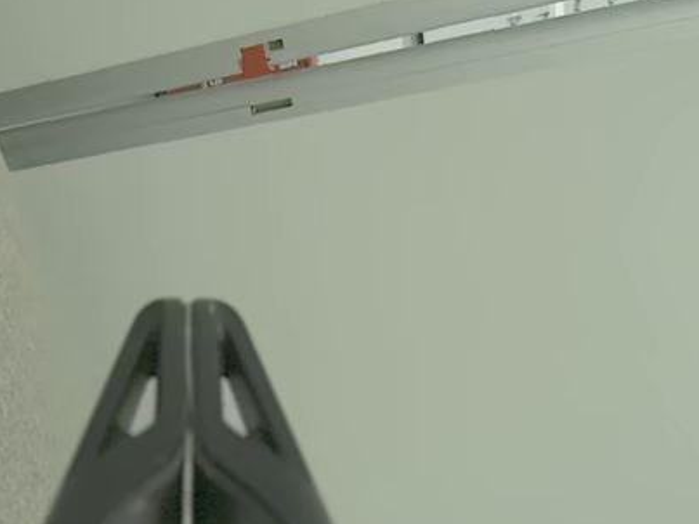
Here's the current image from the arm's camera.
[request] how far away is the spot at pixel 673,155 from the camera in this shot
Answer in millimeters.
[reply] From the viewpoint of this photo, the spot at pixel 673,155 is 782 millimeters away.
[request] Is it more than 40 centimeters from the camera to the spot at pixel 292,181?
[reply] Yes.
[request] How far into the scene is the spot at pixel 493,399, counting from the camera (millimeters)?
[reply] The camera sees the spot at pixel 493,399 at a depth of 892 millimeters.
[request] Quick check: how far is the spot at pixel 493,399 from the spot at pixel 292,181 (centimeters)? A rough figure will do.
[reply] The 3D distance between the spot at pixel 493,399 and the spot at pixel 292,181 comes to 31 centimeters.
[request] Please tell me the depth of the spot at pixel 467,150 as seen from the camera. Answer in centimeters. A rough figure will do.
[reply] The distance between the lens and the spot at pixel 467,150 is 76 centimeters.
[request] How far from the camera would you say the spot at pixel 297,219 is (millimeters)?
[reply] In this image, the depth of the spot at pixel 297,219 is roughly 773 millimeters.
